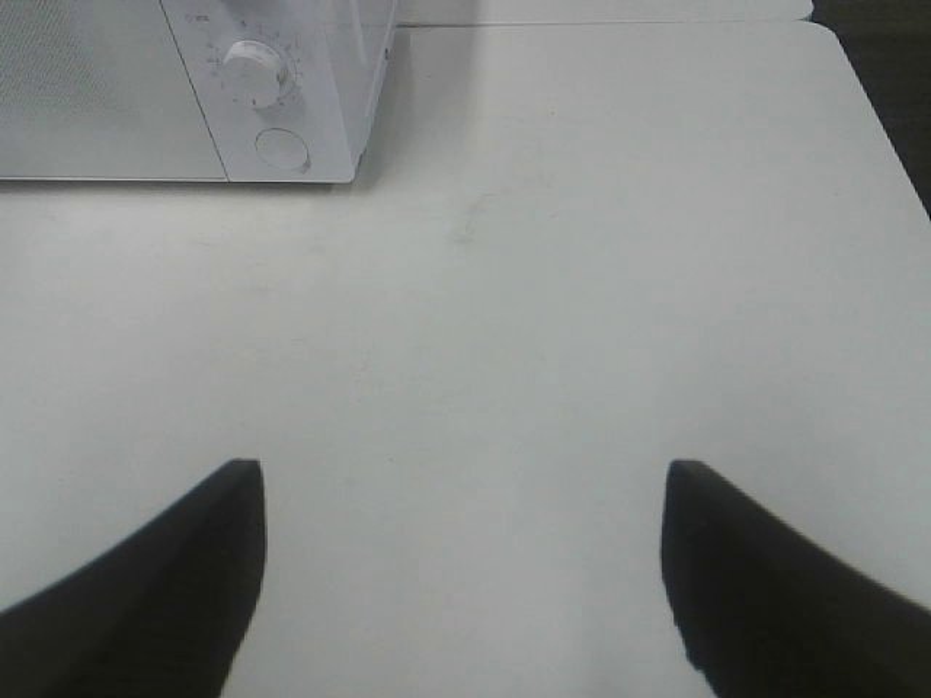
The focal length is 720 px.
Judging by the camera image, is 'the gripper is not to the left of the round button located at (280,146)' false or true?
true
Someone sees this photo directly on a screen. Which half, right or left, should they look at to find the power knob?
left
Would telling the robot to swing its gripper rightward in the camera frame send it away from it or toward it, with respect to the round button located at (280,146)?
away from it
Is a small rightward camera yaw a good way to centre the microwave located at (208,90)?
no
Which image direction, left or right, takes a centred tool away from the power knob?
right
